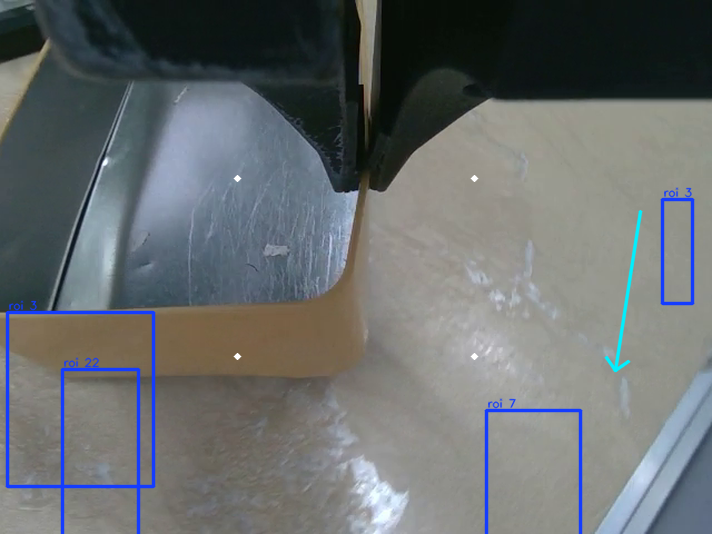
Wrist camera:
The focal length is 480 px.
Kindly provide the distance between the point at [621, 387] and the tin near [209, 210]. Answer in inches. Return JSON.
{"result_in": 6.8}
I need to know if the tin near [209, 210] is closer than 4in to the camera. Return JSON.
{"result": false}
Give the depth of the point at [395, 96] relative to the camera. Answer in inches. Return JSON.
{"result_in": 3.0}
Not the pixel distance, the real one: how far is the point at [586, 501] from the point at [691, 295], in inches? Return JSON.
{"result_in": 3.9}
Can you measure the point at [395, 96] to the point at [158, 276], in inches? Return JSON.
{"result_in": 5.1}
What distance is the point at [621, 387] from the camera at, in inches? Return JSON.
{"result_in": 7.3}
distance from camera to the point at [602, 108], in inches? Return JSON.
{"result_in": 9.8}
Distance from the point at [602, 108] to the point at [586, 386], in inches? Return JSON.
{"result_in": 5.7}
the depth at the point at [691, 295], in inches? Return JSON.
{"result_in": 8.1}
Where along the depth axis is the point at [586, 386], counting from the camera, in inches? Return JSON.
{"result_in": 7.3}
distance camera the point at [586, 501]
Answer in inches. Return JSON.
{"result_in": 6.6}
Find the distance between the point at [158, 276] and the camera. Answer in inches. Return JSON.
{"result_in": 6.9}
